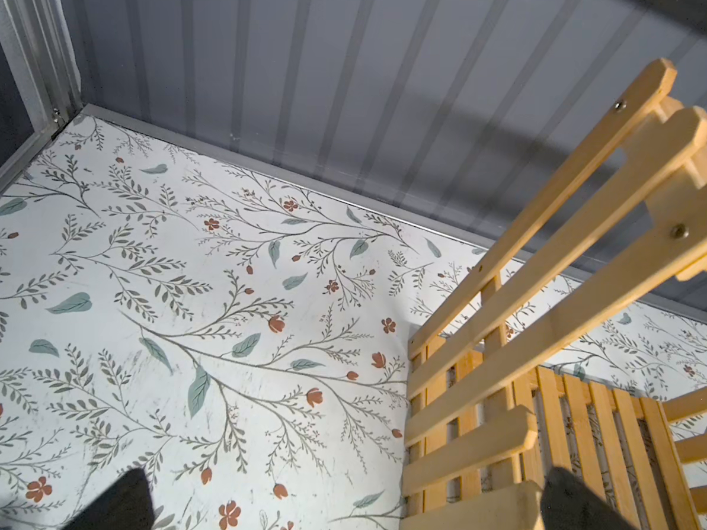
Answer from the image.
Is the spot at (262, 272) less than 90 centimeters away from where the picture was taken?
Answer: yep
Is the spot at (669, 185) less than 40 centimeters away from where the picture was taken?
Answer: yep
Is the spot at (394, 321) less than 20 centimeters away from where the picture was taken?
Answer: nope
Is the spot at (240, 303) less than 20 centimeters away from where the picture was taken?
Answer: nope
